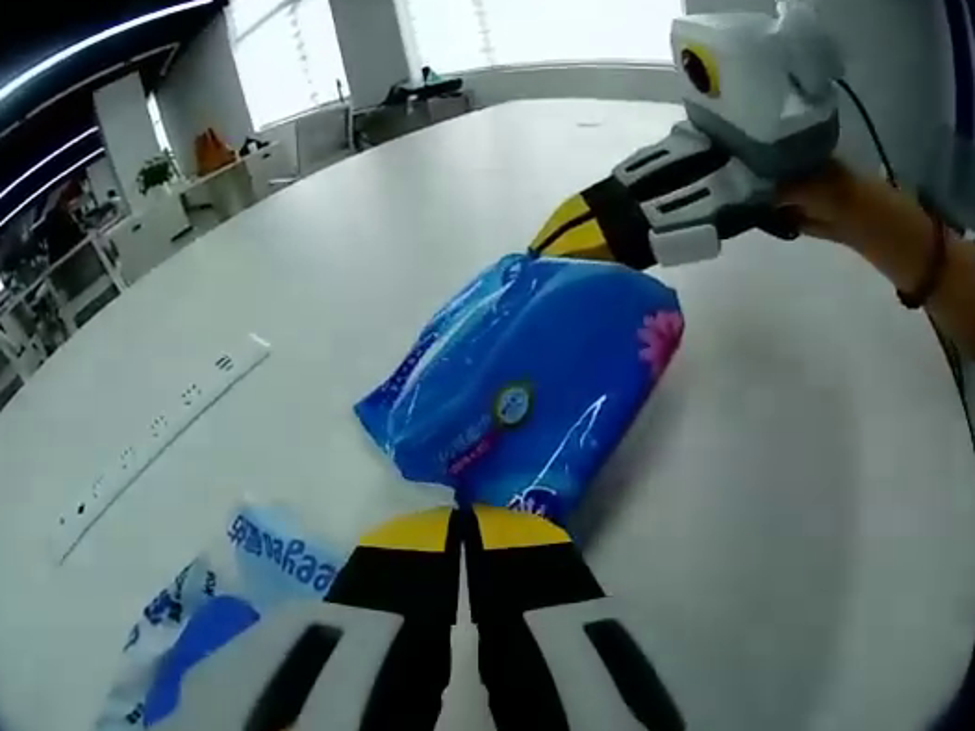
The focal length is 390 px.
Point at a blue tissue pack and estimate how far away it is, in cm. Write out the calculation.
Location: (521, 386)
Endpoints: (446, 482), (600, 262)
Apparent size = sqrt((600 - 446)^2 + (482 - 262)^2) = 269 px
Physical size: about 10.0 cm
Depth = focal length * physical size / apparent size = 390 * 10.0 / 269 = 14.5 cm
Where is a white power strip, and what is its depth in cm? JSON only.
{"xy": [228, 368], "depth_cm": 29.9}
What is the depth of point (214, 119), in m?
3.531
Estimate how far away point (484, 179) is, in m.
0.578
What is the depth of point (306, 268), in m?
0.433
